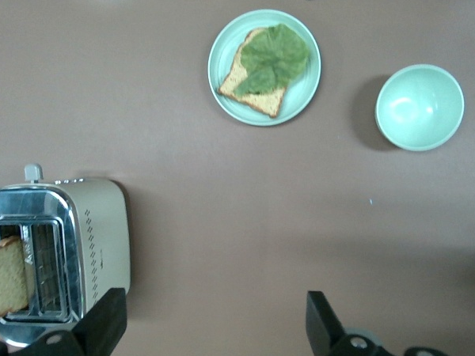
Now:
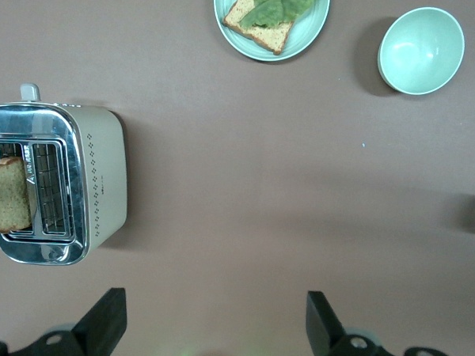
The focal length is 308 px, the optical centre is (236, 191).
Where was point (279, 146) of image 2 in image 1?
[282, 207]
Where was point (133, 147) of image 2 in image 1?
[135, 215]
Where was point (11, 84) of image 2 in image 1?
[22, 160]
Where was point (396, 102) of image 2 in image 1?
[400, 156]
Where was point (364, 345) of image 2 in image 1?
on the gripper
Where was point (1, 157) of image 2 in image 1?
[2, 238]
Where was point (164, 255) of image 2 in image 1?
[169, 324]
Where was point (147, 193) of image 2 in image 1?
[150, 260]
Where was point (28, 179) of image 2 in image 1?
[26, 259]
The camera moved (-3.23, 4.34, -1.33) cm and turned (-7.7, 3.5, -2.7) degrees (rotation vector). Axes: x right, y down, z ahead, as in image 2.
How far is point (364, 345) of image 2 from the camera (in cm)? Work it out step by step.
In image 1: it moves with the camera, so can't triangulate
Depth ≈ 10.4 cm
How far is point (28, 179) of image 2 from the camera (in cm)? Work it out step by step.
In image 1: (26, 259)
Lens distortion: small
Corrected for the turn = (26, 259) rotated by (7.7, -3.5, 2.7) degrees = (-1, 208)
Shift in x = -1 - 28 = -29 px
Pixels from centre = -1 - 236 = -237 px
Depth = (focal length · move right - pixels from centre · move ahead) / shift = (308 · (-3.23) - (-237) · (-1.33)) / (-29) = (-994.84 - 315.21) / (-29) = -1310.05 / (-29) = 45.2 cm
